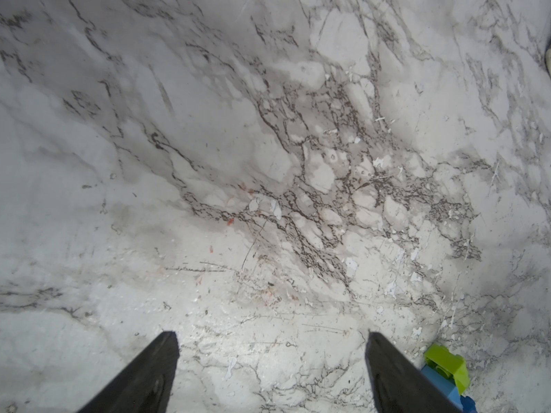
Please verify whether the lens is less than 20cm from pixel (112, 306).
Yes
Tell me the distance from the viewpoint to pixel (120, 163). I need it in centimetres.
13.0cm
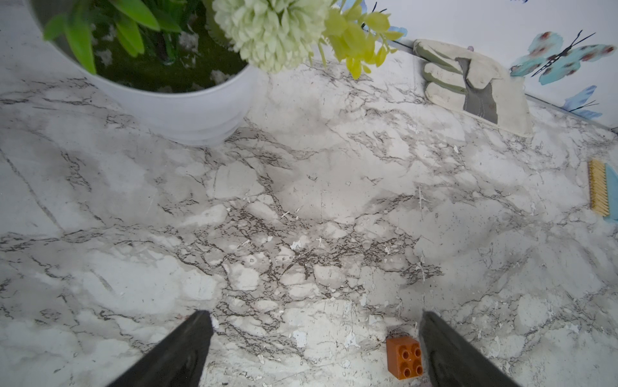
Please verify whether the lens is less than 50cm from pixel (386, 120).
Yes
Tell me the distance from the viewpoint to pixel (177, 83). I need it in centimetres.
15.8cm
